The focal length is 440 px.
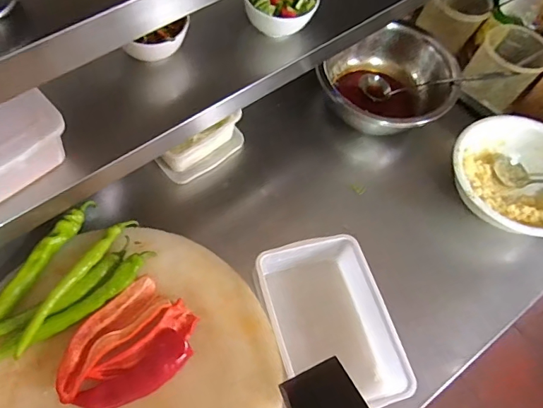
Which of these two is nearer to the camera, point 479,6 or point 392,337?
point 392,337

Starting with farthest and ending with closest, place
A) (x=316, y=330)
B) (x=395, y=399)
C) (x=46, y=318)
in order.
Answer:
(x=316, y=330), (x=395, y=399), (x=46, y=318)

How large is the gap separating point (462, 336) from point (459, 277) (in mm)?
114

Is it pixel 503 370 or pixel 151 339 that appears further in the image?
pixel 503 370

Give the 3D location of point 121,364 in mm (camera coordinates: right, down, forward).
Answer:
(-217, 232, 587)

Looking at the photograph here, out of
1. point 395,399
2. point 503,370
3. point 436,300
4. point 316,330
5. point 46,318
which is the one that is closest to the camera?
point 46,318

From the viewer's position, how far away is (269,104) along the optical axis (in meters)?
0.985

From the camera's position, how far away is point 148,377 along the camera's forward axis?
1.942 ft

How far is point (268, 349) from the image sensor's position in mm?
650

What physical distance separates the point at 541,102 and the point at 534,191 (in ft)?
0.703

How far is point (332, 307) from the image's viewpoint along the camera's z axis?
75.9 centimetres

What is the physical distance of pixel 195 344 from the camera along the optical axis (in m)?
0.621

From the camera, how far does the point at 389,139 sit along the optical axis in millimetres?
1058

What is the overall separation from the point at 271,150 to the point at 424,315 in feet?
1.506

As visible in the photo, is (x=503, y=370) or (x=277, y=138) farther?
(x=503, y=370)

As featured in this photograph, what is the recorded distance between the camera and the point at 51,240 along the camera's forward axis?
64.1 cm

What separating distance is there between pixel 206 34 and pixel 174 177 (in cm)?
26.6

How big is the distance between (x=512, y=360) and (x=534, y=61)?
121.3 centimetres

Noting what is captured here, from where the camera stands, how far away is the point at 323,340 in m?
0.740

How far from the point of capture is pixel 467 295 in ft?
2.817

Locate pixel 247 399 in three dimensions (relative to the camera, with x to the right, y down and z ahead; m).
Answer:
(-0.036, 0.278, 0.598)

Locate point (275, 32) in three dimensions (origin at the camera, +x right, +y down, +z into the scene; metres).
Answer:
(-0.002, -0.260, 0.708)

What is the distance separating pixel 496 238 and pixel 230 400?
0.595m
